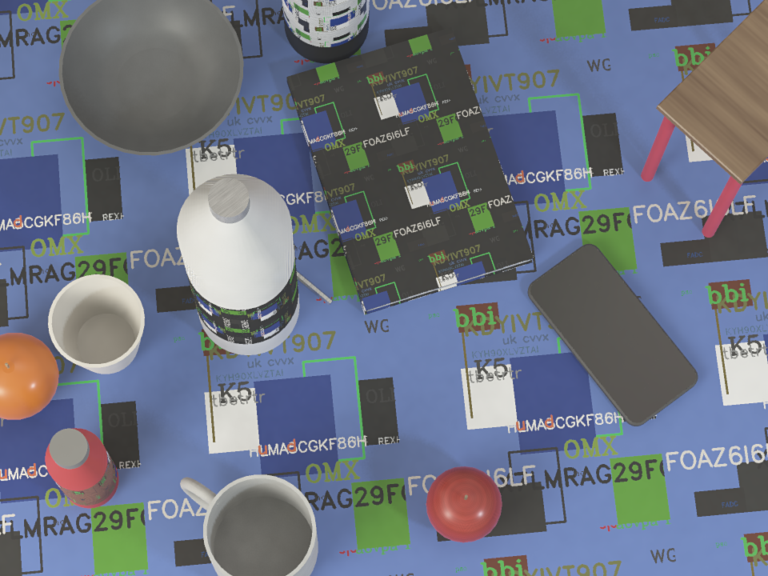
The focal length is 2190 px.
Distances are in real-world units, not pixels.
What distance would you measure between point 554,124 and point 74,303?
0.452 meters

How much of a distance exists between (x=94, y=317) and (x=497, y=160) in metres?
0.377

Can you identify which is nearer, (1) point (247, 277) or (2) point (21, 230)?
(1) point (247, 277)

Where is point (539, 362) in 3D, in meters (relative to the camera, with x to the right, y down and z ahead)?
(0.134, 0.064, 1.884)

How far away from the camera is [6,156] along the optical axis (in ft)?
6.321

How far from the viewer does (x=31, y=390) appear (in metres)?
1.811

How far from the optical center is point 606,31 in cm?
196.4

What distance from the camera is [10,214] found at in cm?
191.3

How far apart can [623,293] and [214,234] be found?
0.430 m

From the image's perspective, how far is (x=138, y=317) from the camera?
1.829 m

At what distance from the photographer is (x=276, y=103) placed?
194.2 centimetres

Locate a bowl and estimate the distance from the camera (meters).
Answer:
[150, 73], 1.944 meters

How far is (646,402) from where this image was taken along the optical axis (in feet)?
6.125

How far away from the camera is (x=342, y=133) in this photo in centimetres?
192.1

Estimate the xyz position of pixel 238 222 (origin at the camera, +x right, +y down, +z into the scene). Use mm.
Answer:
(-107, -48, 1607)

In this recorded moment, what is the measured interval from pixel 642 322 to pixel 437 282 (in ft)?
0.593

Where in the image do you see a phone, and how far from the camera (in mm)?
[612, 334], 1882 mm

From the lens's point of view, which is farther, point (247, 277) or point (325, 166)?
point (325, 166)
